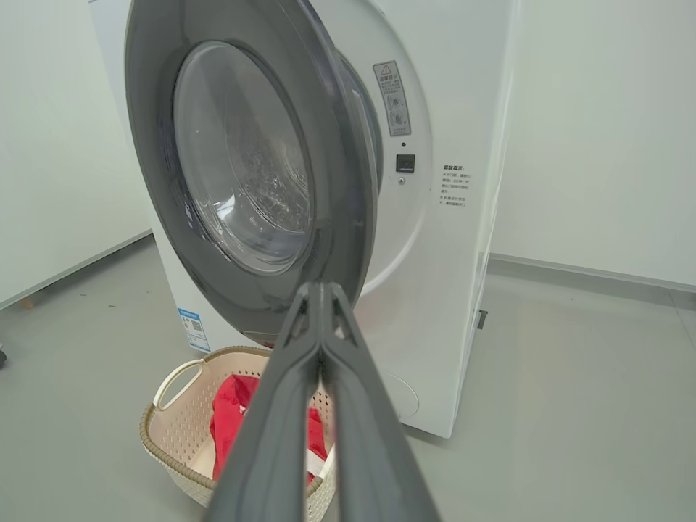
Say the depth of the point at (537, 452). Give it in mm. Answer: Depth: 614 millimeters.
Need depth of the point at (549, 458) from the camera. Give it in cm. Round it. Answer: It's about 61 centimeters away.
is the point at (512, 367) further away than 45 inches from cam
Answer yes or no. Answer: No.
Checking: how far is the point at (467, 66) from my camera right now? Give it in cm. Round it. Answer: The depth is 37 centimeters.
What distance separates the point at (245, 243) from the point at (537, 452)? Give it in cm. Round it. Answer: Just about 61 centimeters.
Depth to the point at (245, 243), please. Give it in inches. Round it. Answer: Approximately 23 inches.
